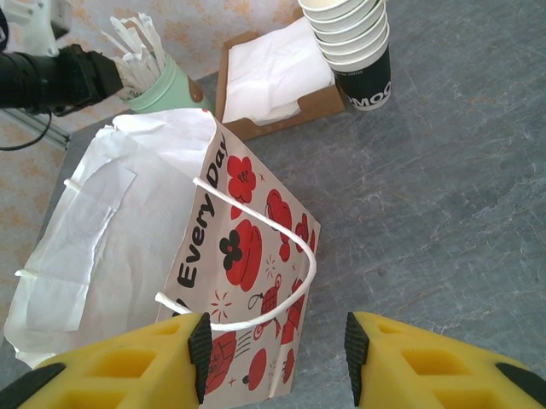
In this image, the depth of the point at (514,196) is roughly 367 millimetres.
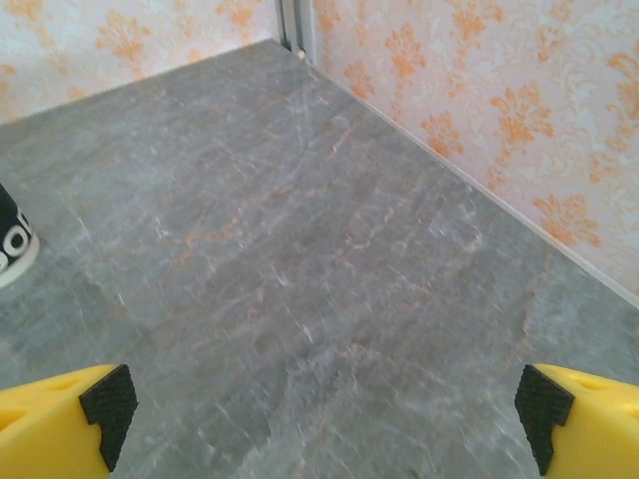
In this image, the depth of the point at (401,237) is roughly 278 millimetres.
